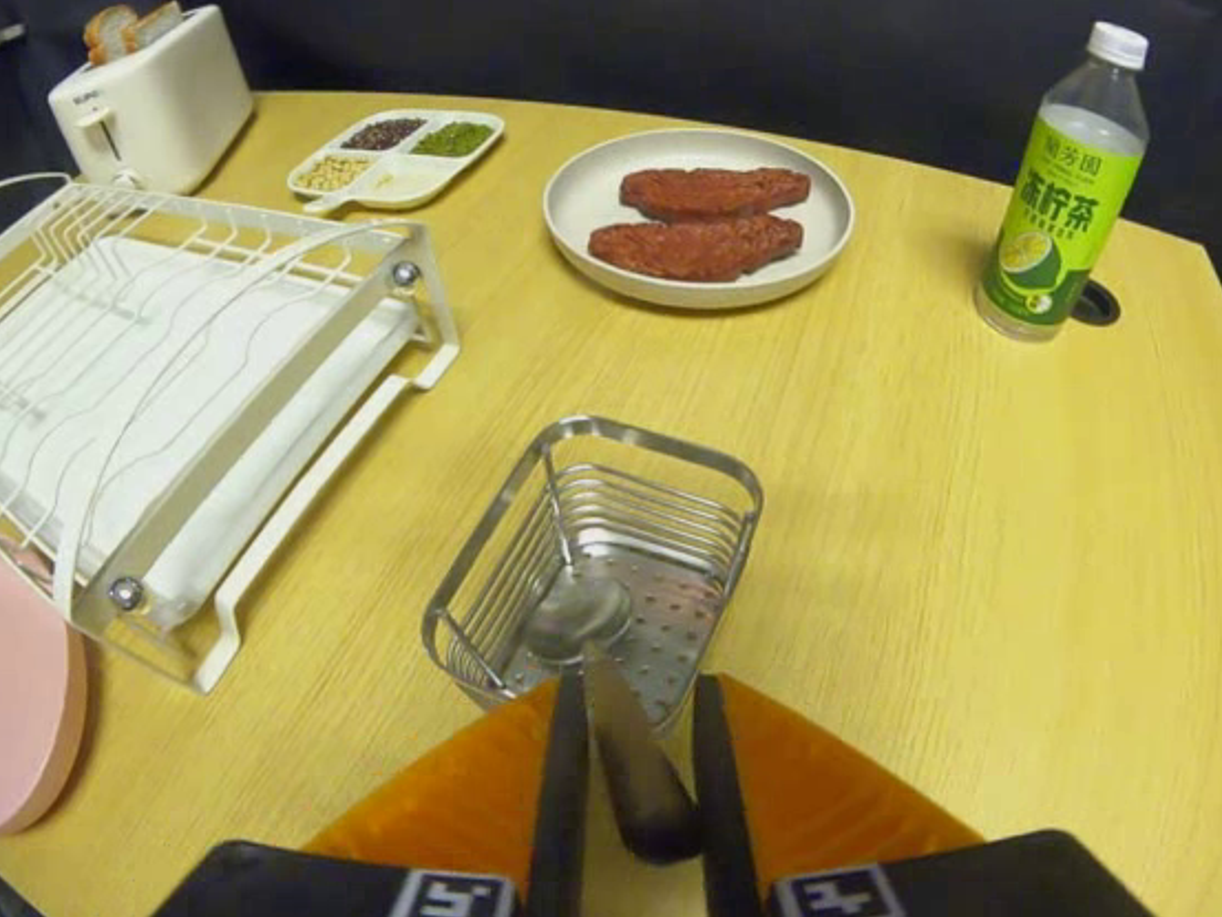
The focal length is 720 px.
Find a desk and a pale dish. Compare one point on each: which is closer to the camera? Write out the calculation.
Desk: pixel (984, 522), depth ≈ 31.4 cm
Pale dish: pixel (584, 206), depth ≈ 48.0 cm
Depths: 31.4 < 48.0
Answer: desk
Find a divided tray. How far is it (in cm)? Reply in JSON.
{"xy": [396, 155], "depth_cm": 53.8}
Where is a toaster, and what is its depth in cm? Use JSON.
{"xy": [149, 102], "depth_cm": 45.3}
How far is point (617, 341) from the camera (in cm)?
40.0
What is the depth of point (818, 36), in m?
0.559
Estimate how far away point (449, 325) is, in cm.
38.9
